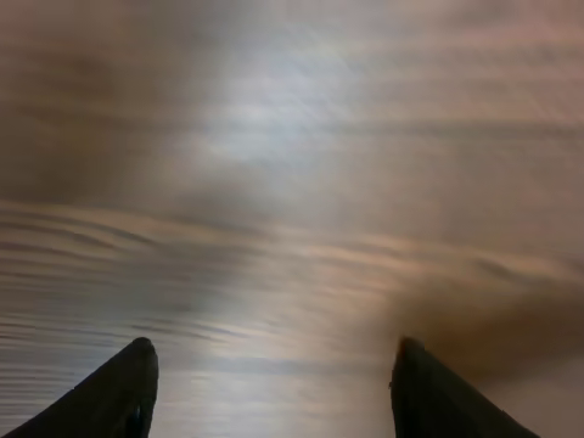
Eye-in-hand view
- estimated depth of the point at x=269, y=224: 0.188 meters
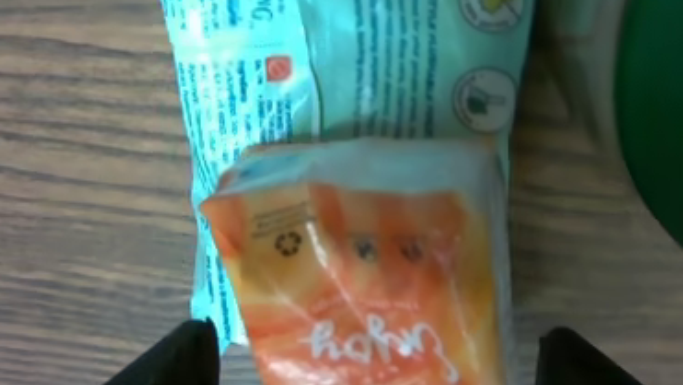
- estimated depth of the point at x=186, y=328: 0.091 meters
